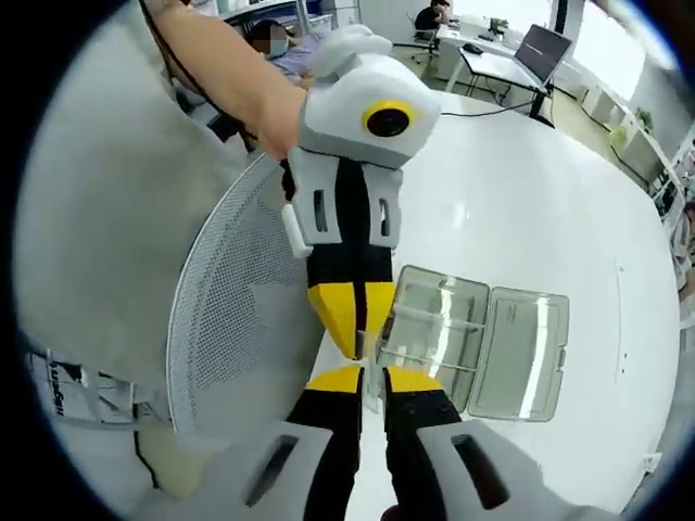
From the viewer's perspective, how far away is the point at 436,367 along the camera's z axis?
26.8 centimetres

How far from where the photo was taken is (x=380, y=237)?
144mm

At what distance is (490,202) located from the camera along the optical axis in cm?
36.1

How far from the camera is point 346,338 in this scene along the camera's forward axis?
0.123 m

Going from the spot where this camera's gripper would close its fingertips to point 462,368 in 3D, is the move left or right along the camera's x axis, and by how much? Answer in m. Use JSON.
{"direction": "right", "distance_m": 0.112}

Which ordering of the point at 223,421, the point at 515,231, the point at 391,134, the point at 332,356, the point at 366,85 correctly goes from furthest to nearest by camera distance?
the point at 515,231
the point at 332,356
the point at 223,421
the point at 391,134
the point at 366,85

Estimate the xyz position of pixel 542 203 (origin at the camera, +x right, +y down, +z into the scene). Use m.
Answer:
(0.361, -0.124, 0.354)

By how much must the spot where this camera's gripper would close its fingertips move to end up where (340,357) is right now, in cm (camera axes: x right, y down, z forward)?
(-4.5, 6.9, 15.9)

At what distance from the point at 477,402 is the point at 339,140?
0.290 metres

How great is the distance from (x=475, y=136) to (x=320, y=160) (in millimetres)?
488

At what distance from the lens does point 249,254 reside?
0.245m

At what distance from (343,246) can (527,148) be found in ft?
1.941

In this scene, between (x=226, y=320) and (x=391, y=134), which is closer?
(x=391, y=134)

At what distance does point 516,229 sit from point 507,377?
9.85 inches

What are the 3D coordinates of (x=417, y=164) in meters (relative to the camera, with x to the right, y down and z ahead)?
(0.101, -0.193, 0.408)

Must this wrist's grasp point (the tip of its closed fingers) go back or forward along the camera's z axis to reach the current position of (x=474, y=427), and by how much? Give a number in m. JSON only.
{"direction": "back", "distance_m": 0.077}

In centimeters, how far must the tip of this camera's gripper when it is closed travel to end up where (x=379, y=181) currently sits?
11.4

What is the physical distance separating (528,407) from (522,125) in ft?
2.308

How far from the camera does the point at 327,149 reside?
123 millimetres

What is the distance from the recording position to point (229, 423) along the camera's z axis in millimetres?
178

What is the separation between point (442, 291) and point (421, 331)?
0.063 m

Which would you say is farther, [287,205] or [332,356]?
[332,356]

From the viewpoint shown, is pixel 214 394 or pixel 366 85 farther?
pixel 214 394

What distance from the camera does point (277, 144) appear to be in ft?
0.501

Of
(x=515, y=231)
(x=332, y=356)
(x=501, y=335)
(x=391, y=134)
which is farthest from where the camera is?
(x=515, y=231)

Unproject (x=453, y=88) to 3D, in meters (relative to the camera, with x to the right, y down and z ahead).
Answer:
(0.872, -1.748, 1.657)

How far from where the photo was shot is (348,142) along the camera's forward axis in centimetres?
11.8
